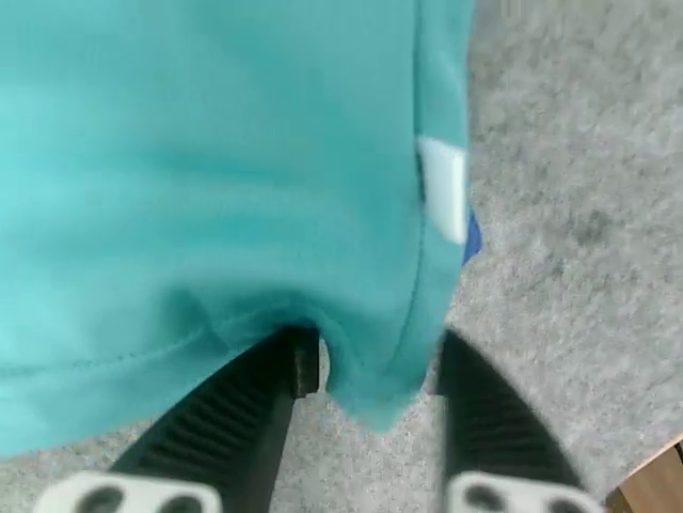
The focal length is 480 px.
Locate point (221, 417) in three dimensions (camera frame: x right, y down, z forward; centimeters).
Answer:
(-2.6, 3.2, 9.5)

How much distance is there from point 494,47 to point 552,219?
62mm

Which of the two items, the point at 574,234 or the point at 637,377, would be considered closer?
the point at 574,234

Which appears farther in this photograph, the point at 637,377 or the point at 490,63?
the point at 637,377

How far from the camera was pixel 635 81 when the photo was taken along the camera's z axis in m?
0.15

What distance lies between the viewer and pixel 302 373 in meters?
0.12

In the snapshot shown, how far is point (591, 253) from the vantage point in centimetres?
17.6

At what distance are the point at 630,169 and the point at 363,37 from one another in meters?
0.10

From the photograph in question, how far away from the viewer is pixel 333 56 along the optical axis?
0.13 metres

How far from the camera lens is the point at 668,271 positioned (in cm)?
17.9

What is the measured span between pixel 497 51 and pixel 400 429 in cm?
15.1

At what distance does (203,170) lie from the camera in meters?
0.14

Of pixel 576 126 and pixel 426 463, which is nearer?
pixel 576 126

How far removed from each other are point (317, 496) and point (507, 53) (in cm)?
19.8

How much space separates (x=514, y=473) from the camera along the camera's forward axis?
0.08 m

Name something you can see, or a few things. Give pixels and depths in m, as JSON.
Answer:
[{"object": "teal shirt", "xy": [213, 161], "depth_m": 0.137}]

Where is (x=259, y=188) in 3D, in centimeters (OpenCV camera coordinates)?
(-2.7, -2.0, 13.9)

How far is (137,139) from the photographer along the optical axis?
5.29 inches
